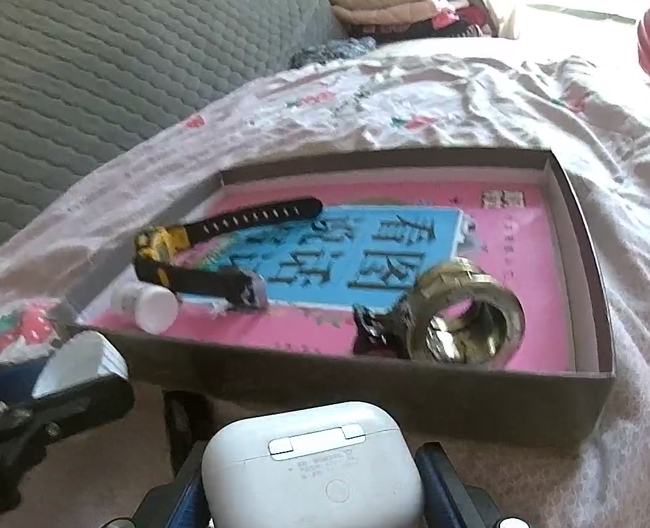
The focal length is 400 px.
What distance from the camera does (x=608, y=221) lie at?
20.9 cm

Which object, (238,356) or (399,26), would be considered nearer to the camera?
(238,356)

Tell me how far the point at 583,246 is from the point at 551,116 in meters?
0.363

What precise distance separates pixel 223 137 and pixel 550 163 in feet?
1.582

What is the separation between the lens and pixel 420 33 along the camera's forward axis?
5.252 feet

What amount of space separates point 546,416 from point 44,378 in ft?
0.695

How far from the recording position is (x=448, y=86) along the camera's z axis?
0.589m

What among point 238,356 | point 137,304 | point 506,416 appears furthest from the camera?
point 137,304

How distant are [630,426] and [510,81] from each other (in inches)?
25.21

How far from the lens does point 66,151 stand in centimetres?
68.5

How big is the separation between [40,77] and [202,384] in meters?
0.833

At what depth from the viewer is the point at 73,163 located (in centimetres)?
70.2

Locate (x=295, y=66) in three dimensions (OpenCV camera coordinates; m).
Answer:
(-0.101, -0.722, 1.336)

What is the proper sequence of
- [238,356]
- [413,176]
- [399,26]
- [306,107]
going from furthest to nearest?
[399,26] > [306,107] > [413,176] > [238,356]

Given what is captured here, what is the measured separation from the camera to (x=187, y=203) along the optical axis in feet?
1.151

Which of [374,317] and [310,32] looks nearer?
[374,317]

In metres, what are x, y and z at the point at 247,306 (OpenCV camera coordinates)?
(-0.043, 0.023, 0.220)

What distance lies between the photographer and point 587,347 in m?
0.126

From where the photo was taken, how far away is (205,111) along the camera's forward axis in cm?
81.0

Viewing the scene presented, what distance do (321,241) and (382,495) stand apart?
0.192 m

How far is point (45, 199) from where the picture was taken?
0.647 m

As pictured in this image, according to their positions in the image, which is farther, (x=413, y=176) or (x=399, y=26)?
(x=399, y=26)

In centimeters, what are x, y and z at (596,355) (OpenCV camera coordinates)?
(9.5, 2.7, 11.6)
